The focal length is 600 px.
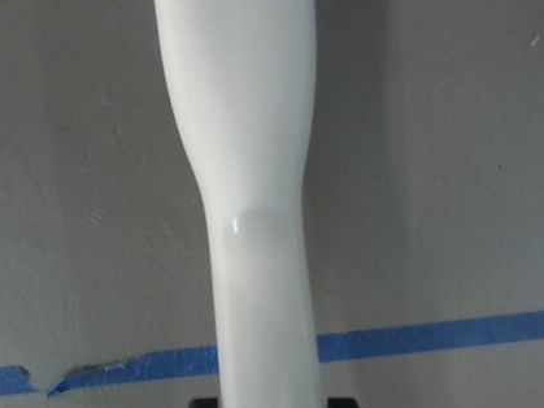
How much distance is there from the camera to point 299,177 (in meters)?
0.151

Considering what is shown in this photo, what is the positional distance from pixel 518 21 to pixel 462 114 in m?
0.034

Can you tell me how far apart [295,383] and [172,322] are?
0.075 metres

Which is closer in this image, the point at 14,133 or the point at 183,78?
the point at 183,78

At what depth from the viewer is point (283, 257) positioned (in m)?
0.141

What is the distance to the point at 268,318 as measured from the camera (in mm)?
137

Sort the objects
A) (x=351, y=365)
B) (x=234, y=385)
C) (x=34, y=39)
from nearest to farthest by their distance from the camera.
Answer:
(x=234, y=385) < (x=34, y=39) < (x=351, y=365)

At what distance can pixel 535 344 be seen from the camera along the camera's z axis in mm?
214

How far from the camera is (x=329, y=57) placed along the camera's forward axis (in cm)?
19.6

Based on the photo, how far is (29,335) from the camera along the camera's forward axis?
19.4 cm

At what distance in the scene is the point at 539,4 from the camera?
0.202m

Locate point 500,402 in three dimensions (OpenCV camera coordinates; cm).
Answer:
(8.0, 6.9, 21.5)

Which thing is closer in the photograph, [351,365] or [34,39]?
[34,39]

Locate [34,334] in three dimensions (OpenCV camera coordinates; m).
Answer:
(-0.079, 0.043, 0.194)

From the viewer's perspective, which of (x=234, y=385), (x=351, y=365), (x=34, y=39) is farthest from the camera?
(x=351, y=365)

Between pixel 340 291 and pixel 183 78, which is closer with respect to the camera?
pixel 183 78

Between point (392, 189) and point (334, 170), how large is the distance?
0.021m

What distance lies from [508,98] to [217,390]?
0.450 ft

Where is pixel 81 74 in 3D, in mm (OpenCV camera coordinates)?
(-60, -41, 188)

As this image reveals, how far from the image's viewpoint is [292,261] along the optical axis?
142 millimetres

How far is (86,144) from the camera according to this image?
0.190 metres

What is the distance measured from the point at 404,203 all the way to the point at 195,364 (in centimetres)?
8.8

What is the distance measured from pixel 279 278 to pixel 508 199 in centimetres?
10.5
